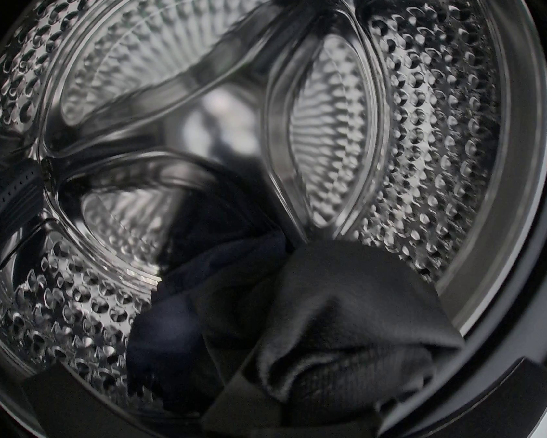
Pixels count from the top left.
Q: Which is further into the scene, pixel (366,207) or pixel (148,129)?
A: pixel (366,207)
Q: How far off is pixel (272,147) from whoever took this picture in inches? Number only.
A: 6.9
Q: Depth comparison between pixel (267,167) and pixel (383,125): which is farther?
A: pixel (383,125)
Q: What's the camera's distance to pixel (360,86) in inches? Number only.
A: 7.5
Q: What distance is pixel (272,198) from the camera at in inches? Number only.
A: 8.1
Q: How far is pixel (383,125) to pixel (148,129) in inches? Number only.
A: 12.4
